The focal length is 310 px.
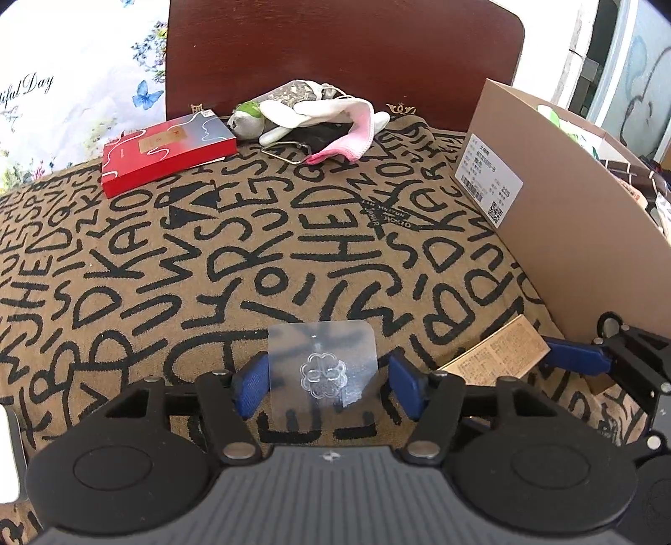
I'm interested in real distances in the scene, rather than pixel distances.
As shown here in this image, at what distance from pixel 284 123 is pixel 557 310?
28.4 centimetres

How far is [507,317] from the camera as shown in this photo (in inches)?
7.71

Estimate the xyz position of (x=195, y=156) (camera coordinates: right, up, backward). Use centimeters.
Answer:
(-12.6, 11.9, -25.5)

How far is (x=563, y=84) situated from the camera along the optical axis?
409mm

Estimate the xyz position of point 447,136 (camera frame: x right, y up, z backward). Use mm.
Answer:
(162, 205, -378)

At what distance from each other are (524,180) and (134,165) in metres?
0.340

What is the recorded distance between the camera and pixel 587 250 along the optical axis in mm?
163

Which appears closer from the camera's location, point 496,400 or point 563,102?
point 496,400

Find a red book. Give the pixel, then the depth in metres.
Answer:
[166, 149], 0.248 metres

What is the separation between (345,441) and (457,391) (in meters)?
0.074

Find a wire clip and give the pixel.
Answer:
(308,149)

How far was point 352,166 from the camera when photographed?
0.287 m

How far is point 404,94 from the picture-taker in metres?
0.361

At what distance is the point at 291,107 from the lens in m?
0.277

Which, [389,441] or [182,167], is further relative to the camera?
[182,167]

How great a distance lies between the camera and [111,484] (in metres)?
0.040

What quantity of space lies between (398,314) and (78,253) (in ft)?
0.807

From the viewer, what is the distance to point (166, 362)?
0.150m

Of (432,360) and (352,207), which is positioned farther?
(352,207)

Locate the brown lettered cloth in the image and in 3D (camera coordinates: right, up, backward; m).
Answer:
(252,252), at (-0.054, 0.022, -0.210)
